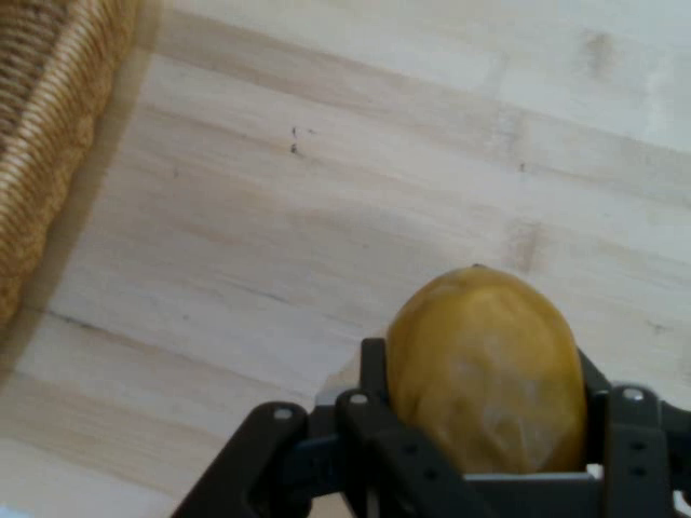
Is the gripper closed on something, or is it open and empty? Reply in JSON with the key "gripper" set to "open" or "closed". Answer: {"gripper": "closed"}
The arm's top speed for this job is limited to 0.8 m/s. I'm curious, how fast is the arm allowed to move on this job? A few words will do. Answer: at most 0.8 m/s
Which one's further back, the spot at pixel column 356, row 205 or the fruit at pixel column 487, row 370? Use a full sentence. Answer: Of the spot at pixel column 356, row 205 and the fruit at pixel column 487, row 370, the one farther from the camera is the spot at pixel column 356, row 205.
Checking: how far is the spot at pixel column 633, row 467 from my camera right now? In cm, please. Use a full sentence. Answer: The scene depth at the spot at pixel column 633, row 467 is 10.5 centimetres.
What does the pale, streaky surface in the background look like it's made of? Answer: light-coloured wood
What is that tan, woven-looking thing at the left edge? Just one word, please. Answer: basket
